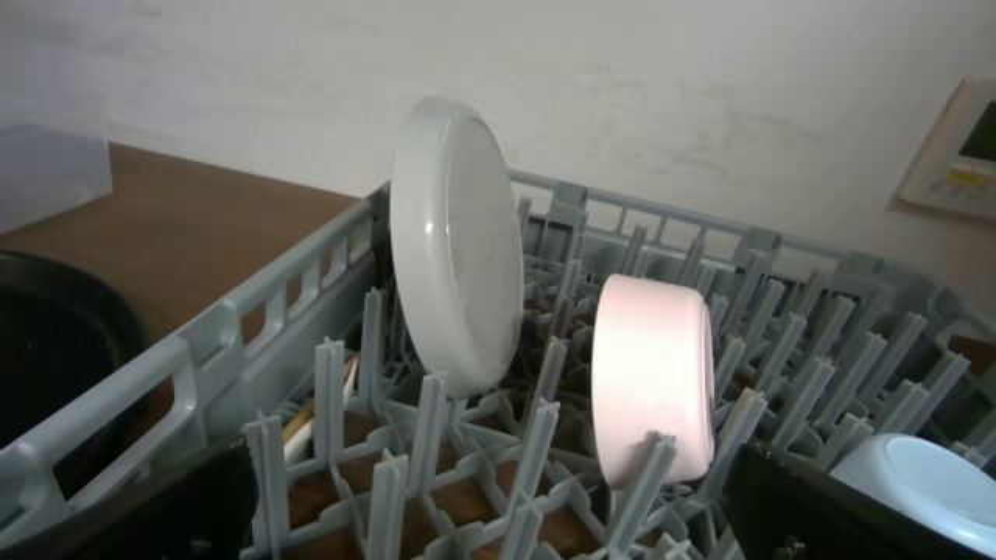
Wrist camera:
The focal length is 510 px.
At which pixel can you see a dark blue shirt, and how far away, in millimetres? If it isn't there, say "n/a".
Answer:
n/a
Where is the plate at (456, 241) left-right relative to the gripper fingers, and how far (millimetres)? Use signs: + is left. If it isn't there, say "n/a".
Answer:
19
